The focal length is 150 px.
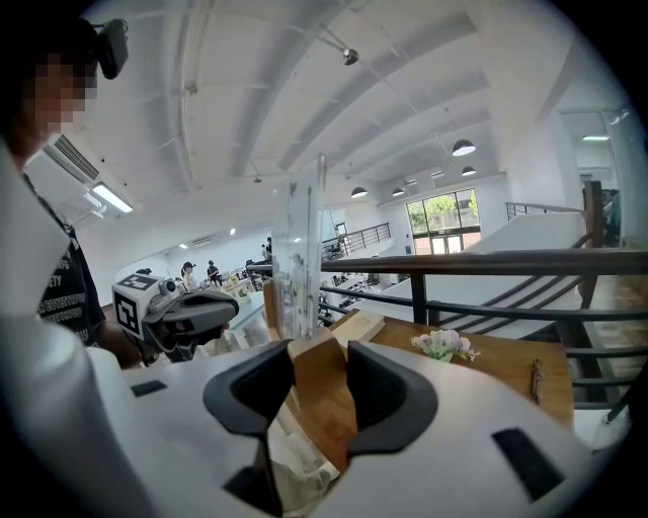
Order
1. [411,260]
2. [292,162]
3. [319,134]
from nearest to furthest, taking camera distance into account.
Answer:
[411,260] → [319,134] → [292,162]

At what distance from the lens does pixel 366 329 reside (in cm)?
62.0

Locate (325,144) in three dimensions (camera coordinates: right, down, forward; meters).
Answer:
(0.024, -3.282, 3.557)

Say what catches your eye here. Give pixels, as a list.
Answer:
- panel [302, 254]

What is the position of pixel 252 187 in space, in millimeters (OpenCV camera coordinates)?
(-2208, -2353, 4166)

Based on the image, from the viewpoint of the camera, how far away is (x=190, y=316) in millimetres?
151

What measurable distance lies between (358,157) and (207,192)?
15.620 feet

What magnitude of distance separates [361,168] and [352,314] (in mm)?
5783

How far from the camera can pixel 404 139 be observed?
349.5 centimetres

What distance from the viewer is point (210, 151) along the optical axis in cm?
221.9

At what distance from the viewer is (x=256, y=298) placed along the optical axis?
161.8 cm

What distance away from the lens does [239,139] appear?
2330mm

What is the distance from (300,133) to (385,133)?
2.141 m

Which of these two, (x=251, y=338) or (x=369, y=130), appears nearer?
(x=251, y=338)

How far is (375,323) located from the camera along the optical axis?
641mm

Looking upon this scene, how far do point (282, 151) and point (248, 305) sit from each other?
12.935ft

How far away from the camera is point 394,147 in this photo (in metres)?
3.945

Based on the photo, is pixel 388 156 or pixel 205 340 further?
pixel 388 156
